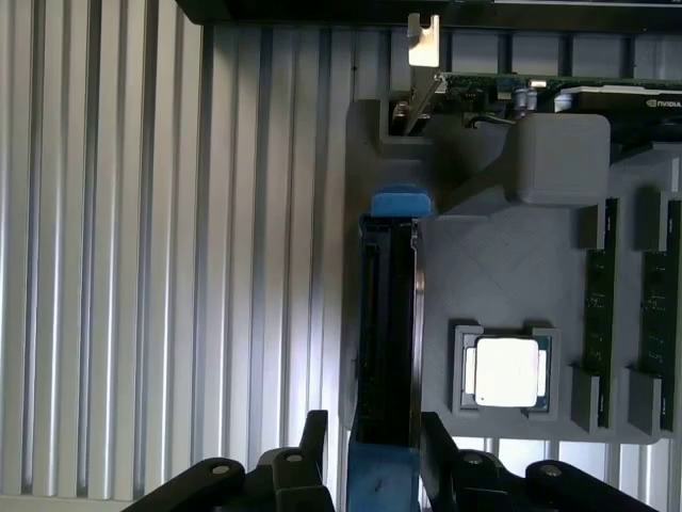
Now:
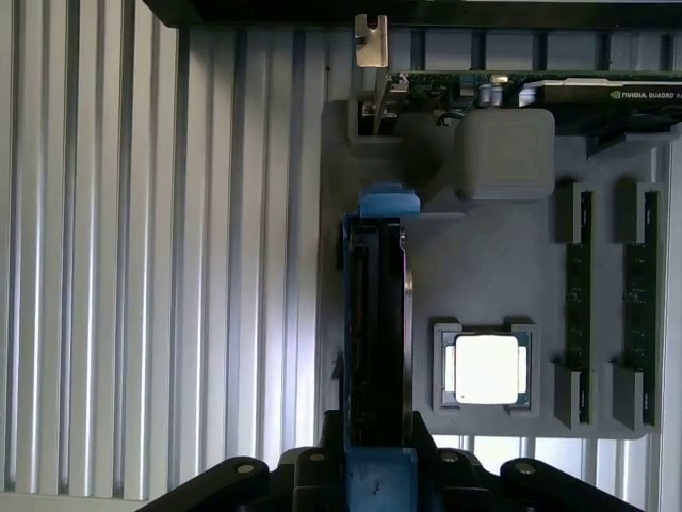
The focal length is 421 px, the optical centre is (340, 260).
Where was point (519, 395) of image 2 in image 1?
[538, 398]
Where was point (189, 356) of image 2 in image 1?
[210, 356]
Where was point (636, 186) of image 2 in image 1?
[660, 194]
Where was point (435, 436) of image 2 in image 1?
[456, 438]
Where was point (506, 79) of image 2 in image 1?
[544, 84]
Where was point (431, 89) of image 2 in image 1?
[466, 91]
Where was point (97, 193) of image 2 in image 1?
[118, 191]
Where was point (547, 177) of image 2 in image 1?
[600, 183]
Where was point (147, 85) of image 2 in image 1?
[170, 83]
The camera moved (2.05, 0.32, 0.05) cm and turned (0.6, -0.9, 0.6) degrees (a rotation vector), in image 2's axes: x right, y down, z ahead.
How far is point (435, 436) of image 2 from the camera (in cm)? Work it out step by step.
In image 1: (456, 438)
Lens distortion: small
Corrected for the turn = (456, 438) rotated by (-0.6, 0.9, -0.6) degrees = (466, 443)
Parallax in x = 466 − 435 = 31 px
Pixels from centre = 466 − 340 = 126 px
Depth = (focal length × move right − pixels from centre × move ahead) ÷ parallax = (421 × 2.05 − 126 × 0.05) ÷ 31 = (863.05 − 6.3) ÷ 31 = 856.75 ÷ 31 = 27.6 cm
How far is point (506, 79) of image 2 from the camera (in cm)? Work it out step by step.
In image 1: (544, 84)
Lens distortion: small
Corrected for the turn = (544, 84) rotated by (-0.6, 0.9, -0.6) degrees = (549, 86)
Parallax in x = 549 − 506 = 43 px
Pixels from centre = 549 − 340 = 209 px
Depth = (focal length × move right − pixels from centre × move ahead) ÷ parallax = (421 × 2.05 − 209 × 0.05) ÷ 43 = (863.05 − 10.45) ÷ 43 = 852.6 ÷ 43 = 19.8 cm
